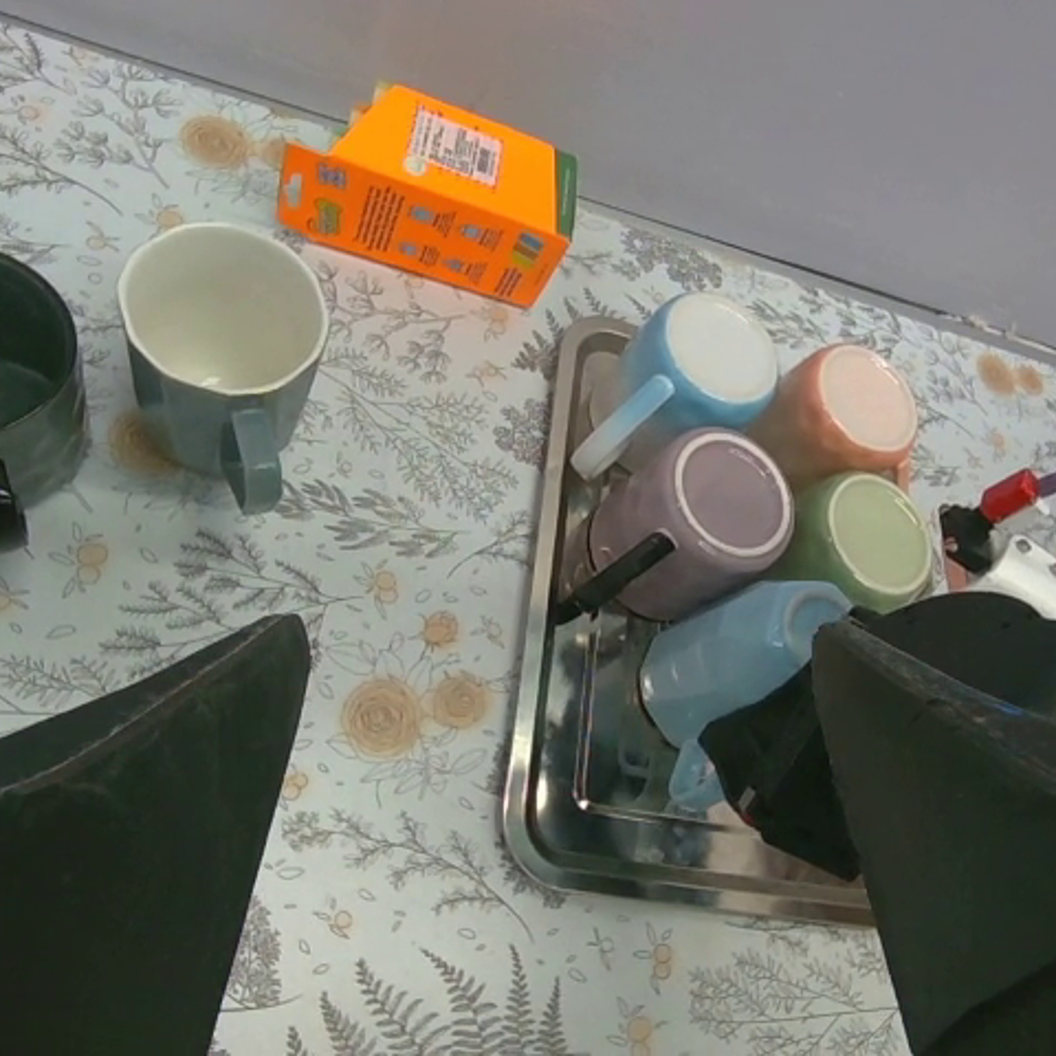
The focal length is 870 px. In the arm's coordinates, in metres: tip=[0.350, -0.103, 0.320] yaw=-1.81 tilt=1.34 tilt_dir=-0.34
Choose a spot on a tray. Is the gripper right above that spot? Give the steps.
Tray: at (542, 724)
Going straight down, the gripper lands at: (303, 829)
Offset right in the picture: about 0.114 m
Offset up in the picture: about 0.059 m
Picture right, in the arm's axes = (cos(yaw), sin(yaw)) = (cos(-1.81), sin(-1.81)) = (-0.237, -0.972)
Picture up, in the arm's axes = (-sin(yaw), cos(yaw)) = (0.972, -0.237)
Move = offset right * picture right + offset up * picture up = 0.114 * (-0.237, -0.972) + 0.059 * (0.972, -0.237) = (0.030, -0.125) m
New position = tip + move = (0.350, -0.103) + (0.030, -0.125) = (0.380, -0.228) m
Length of the move = sqrt(0.030^2 + (-0.125)^2) = 0.129 m
Lined up (within 0.02 m)? 0.129 >= 0.02, so no
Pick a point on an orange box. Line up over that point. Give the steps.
Orange box: at (427, 194)
Going straight down, the gripper lands at: (303, 829)
Offset right in the picture: about 0.011 m
Offset up in the picture: about 0.322 m
Picture right, in the arm's axes = (cos(yaw), sin(yaw)) = (cos(-1.81), sin(-1.81)) = (-0.237, -0.972)
Picture up, in the arm's axes = (-sin(yaw), cos(yaw)) = (0.972, -0.237)
Move = offset right * picture right + offset up * picture up = 0.011 * (-0.237, -0.972) + 0.322 * (0.972, -0.237) = (0.310, -0.087) m
New position = tip + move = (0.350, -0.103) + (0.310, -0.087) = (0.660, -0.190) m
Length of the move = sqrt(0.310^2 + (-0.087)^2) = 0.322 m
Lined up already (within 0.02 m)? 0.322 >= 0.02, so no
